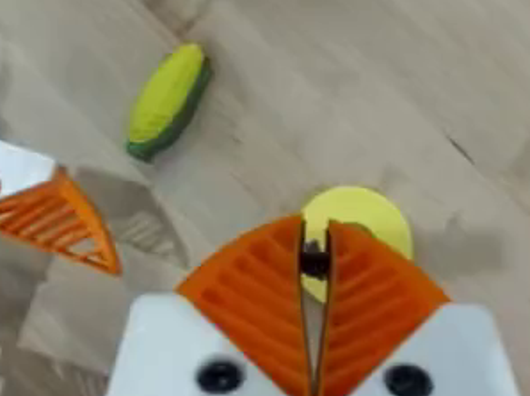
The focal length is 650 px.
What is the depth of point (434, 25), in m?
0.491
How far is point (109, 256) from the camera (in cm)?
31.9
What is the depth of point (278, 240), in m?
0.172
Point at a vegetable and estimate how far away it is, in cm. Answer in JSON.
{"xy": [168, 100], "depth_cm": 45.3}
